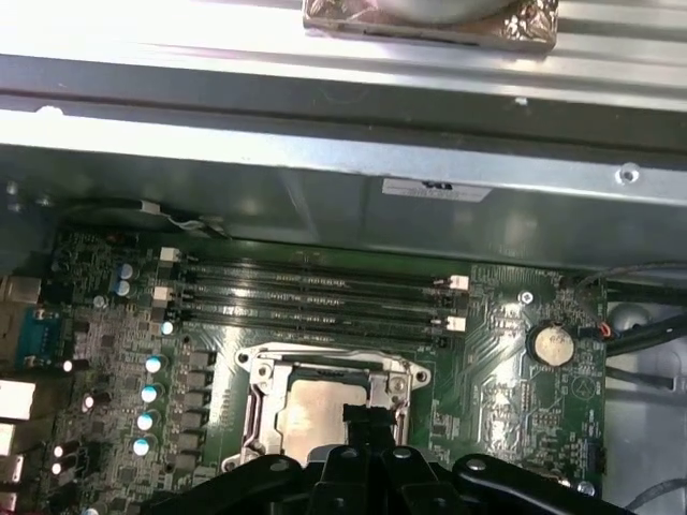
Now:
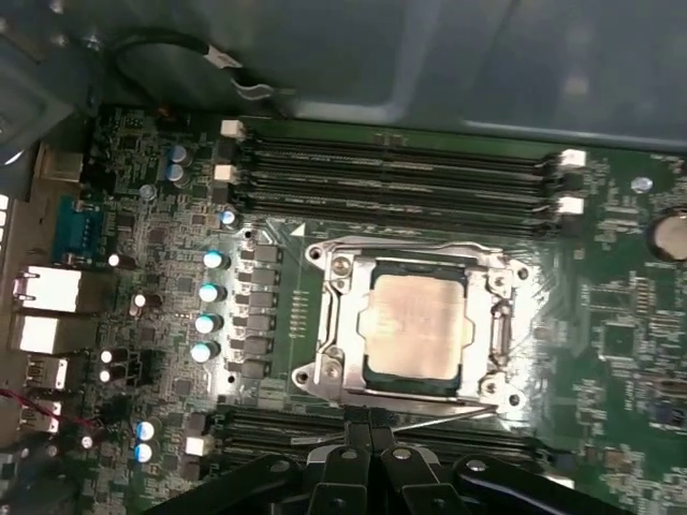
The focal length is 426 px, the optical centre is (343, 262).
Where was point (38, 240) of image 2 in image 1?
[1, 352]
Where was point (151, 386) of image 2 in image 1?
[99, 474]
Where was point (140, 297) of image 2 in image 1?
[89, 399]
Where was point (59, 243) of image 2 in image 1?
[21, 349]
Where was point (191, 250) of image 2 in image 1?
[137, 353]
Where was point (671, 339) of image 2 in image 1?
[550, 434]
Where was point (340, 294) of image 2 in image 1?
[263, 394]
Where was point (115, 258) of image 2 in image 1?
[69, 364]
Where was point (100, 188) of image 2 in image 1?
[58, 301]
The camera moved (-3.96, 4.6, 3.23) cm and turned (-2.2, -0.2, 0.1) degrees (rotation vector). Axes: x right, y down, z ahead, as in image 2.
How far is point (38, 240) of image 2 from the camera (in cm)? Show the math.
Match in image 1: (1, 352)
Lens distortion: small
With the camera's turn undone = (1, 352) rotated by (2.2, 0.2, -0.1) degrees = (6, 335)
Disparity in y = 335 − 240 = 95 px
Pixels from centre = 335 − 262 = 73 px
Depth = (focal length × move down − pixels from centre × move ahead) ÷ disparity = (426 × 4.6 − 73 × 3.23) ÷ 95 = (1959.6 − 235.79) ÷ 95 = 1723.81 ÷ 95 = 18.1 cm
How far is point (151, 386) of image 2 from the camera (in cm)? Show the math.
Match in image 1: (99, 474)
Lens distortion: small
With the camera's turn undone = (99, 474) rotated by (2.2, 0.2, -0.1) degrees = (106, 454)
Disparity in y = 454 − 386 = 68 px
Pixels from centre = 454 − 262 = 192 px
Depth = (focal length × move down − pixels from centre × move ahead) ÷ disparity = (426 × 4.6 − 192 × 3.23) ÷ 68 = (1959.6 − 620.16) ÷ 68 = 1339.44 ÷ 68 = 19.7 cm
